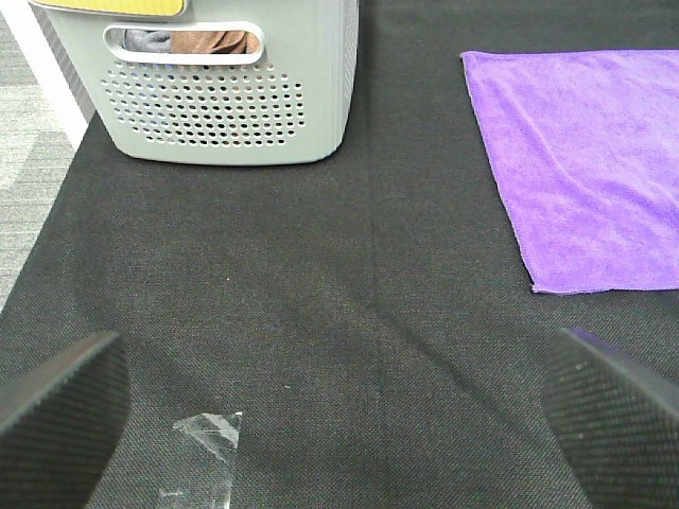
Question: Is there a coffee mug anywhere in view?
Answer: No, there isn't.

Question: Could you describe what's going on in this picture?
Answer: A surface covered in black fabric has a purple cloth lying flat on the right and a light grey plastic basket with round holes at the upper left, holding some cloth. Two dark, blurry gripper fingers show at the lower left and right edges, and a few shiny clear strips that look like tape are near the bottom.

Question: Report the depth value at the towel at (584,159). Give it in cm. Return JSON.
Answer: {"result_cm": 50.9}

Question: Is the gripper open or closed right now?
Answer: The gripper is open, with its two fingers wide apart.

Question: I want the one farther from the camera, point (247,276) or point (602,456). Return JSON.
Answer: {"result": "point (247,276)"}

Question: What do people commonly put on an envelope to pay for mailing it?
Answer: A postage stamp.

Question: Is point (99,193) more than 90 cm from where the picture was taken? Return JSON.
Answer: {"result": false}

